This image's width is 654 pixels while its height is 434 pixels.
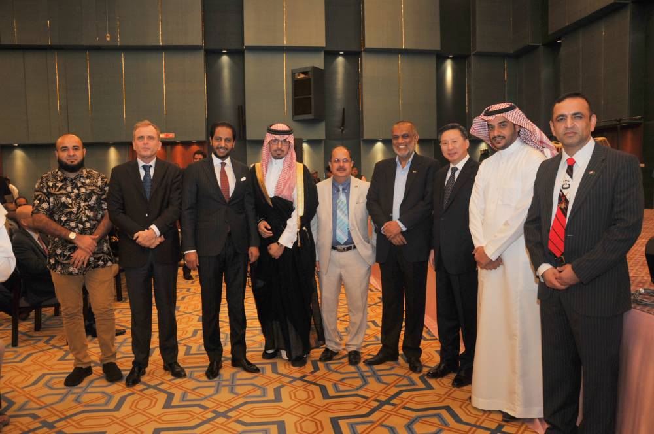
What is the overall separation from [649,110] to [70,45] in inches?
509

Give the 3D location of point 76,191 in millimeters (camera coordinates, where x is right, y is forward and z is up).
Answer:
(-1708, 3203, 172)

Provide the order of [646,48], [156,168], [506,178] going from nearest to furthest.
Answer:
[506,178], [156,168], [646,48]

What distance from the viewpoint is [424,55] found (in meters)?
12.4

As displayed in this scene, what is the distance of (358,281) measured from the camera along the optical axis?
3582 millimetres

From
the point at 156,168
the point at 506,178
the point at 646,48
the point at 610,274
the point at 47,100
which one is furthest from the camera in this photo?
the point at 47,100

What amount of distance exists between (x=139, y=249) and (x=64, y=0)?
10.7m

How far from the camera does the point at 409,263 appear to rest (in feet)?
11.0

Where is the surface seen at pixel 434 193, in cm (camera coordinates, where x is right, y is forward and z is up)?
(75, 327, 17)

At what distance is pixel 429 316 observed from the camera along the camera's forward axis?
461cm

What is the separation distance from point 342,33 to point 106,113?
245 inches

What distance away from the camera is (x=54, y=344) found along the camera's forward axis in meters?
4.16

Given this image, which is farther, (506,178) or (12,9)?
(12,9)

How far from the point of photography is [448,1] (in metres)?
12.8

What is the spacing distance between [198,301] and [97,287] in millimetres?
2325

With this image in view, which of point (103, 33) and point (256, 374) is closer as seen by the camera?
point (256, 374)

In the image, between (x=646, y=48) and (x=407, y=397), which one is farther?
(x=646, y=48)

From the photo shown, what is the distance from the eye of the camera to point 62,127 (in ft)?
37.6

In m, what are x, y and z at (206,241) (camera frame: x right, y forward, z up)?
(-0.84, 3.25, -0.17)

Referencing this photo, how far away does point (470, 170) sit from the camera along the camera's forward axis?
10.1 feet

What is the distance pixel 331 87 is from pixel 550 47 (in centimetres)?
581

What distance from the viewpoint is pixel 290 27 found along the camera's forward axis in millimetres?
11484

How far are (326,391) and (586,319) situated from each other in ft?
5.48
